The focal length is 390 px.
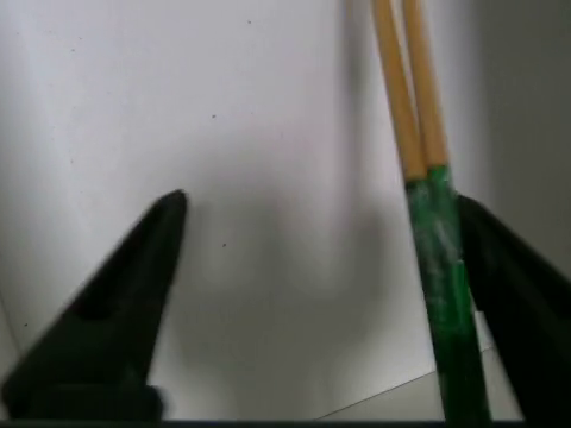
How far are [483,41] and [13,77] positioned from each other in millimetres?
216

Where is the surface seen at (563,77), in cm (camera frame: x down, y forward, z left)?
(-7.7, 21.3, -15.6)

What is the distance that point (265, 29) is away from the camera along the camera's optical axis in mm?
171

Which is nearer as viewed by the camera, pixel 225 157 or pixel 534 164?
pixel 225 157

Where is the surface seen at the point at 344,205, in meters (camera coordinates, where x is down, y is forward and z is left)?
(-0.004, 0.190, -0.029)

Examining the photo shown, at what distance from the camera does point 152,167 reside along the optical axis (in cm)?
16.5

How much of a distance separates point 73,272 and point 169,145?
6.6cm

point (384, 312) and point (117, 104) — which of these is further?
point (384, 312)

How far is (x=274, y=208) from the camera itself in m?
0.182

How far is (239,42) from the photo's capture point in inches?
6.64

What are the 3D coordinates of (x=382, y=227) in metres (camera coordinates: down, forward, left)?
(0.007, 0.197, -0.049)

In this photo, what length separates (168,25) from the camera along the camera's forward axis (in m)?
0.160

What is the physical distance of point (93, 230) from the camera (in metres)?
0.161

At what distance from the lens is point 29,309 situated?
0.511 feet

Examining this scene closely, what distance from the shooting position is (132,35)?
157 millimetres

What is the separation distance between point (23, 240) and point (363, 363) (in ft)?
0.551

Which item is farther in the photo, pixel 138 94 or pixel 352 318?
pixel 352 318

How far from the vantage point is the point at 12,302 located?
15.3cm

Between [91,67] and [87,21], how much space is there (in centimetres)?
1.7

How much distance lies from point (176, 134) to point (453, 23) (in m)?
0.148

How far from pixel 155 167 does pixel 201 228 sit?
3.3 cm
